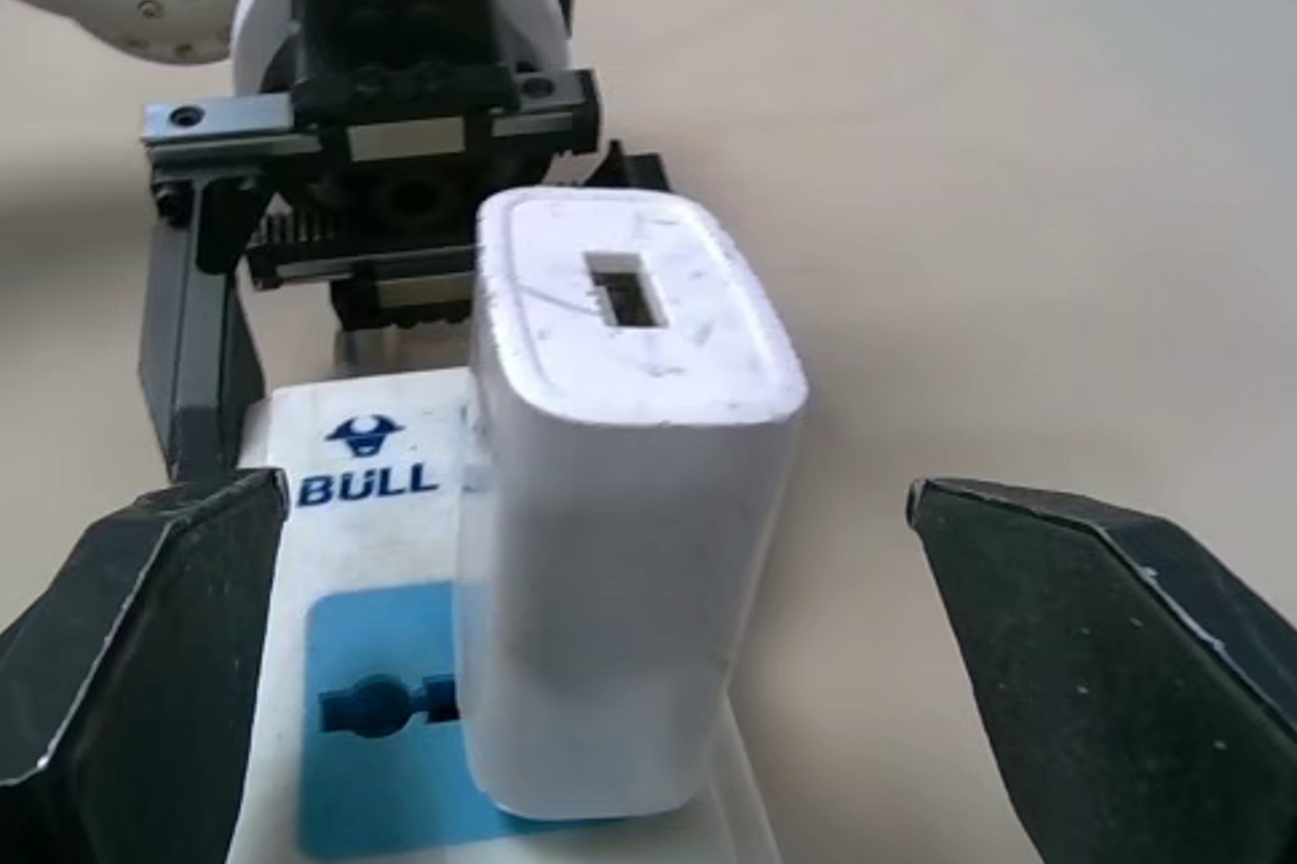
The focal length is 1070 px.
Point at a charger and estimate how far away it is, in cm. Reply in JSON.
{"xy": [621, 458], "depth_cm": 7.7}
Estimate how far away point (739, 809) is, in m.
0.105
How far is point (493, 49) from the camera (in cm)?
17.7
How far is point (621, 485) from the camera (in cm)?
7.9
